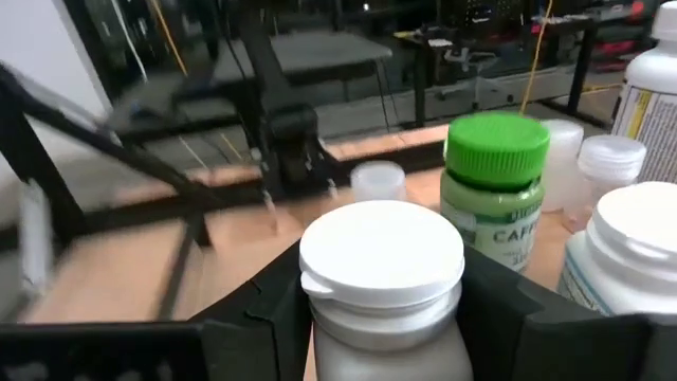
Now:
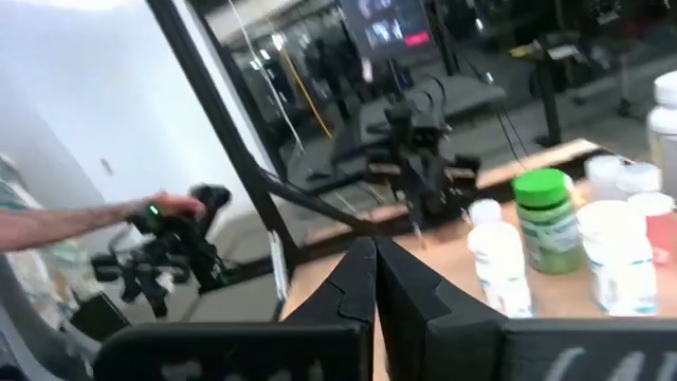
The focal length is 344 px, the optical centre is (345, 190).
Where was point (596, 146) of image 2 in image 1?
hidden
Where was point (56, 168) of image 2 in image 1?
out of view
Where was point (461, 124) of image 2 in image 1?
[341, 82]
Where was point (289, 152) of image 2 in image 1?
[135, 91]
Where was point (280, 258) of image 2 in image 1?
[41, 227]
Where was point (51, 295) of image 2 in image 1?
out of view
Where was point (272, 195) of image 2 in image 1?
[35, 122]
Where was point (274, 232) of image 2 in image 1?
[34, 184]
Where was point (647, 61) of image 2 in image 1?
[495, 77]
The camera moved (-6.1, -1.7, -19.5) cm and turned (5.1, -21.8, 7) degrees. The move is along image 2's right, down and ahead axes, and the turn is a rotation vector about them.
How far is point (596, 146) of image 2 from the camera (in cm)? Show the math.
Match in image 1: hidden, so can't triangulate
Estimated depth ≈ 78.8 cm
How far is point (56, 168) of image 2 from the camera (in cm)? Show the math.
Match in image 1: out of view, so can't triangulate
Estimated depth ≈ 247.8 cm
